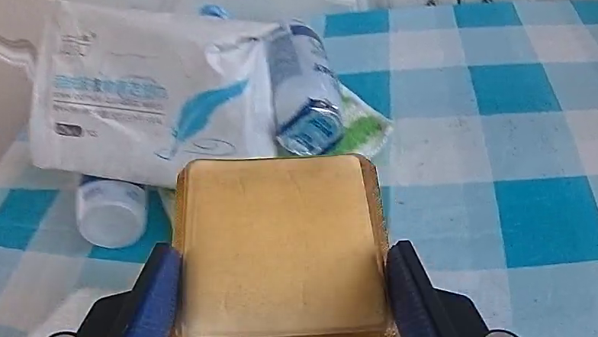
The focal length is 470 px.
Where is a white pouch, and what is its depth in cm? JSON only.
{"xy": [141, 104], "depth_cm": 23.1}
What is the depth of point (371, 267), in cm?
11.7
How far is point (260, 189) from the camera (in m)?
0.132
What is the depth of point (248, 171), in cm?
13.6
